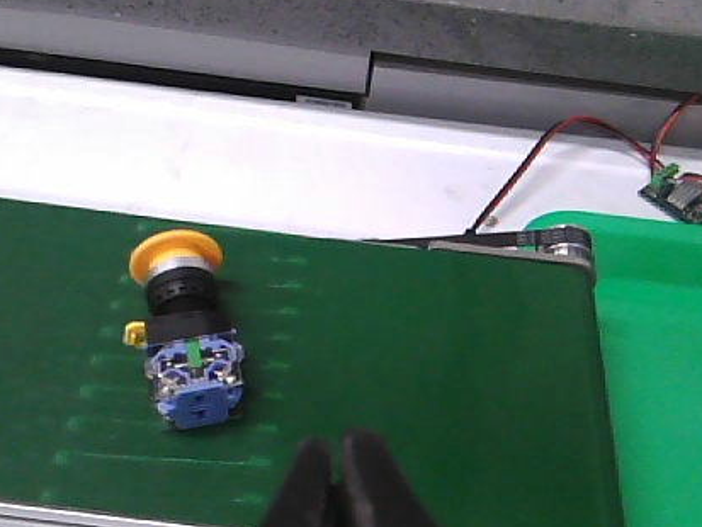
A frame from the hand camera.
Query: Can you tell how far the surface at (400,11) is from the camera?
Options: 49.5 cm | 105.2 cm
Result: 49.5 cm
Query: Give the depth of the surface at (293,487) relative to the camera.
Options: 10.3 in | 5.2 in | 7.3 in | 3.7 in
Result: 3.7 in
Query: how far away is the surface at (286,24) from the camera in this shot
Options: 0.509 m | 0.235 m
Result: 0.509 m
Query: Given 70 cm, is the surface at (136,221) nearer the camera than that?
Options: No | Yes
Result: Yes
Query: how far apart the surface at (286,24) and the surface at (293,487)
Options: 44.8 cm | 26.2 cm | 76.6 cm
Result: 44.8 cm
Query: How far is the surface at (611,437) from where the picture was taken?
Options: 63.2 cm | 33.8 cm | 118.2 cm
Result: 33.8 cm
